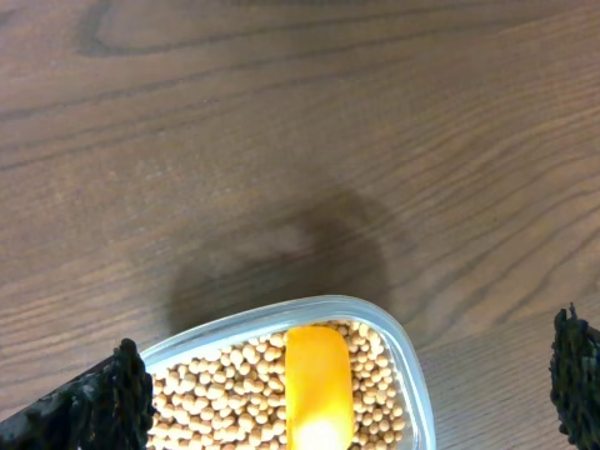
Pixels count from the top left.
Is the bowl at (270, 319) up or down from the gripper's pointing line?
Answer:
down
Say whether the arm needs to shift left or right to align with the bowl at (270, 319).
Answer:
left
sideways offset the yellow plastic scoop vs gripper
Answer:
0.007 meters to the left
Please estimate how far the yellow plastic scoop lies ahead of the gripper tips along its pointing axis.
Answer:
0.058 meters
